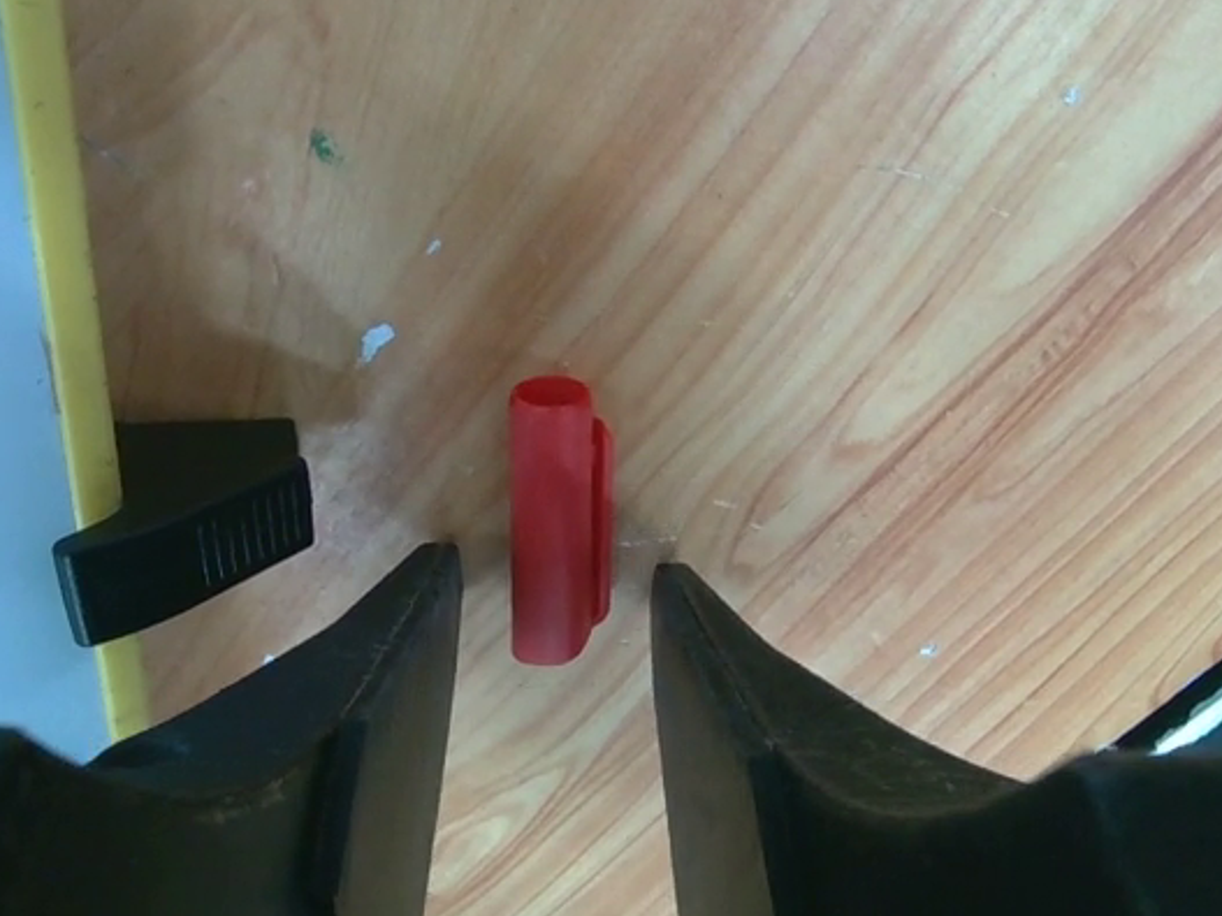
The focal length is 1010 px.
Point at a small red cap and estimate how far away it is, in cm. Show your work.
Position in the image: (562, 439)
Edge pixels: (513, 520), (613, 520)
Apparent span = 613 - 513 = 100 px
Real span ~ 1.4 cm
Depth = focal length * real span / apparent span = 1010 * 1.4 / 100 = 14.1 cm
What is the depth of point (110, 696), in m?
0.126
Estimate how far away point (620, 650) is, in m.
0.159
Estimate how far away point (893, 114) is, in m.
0.120
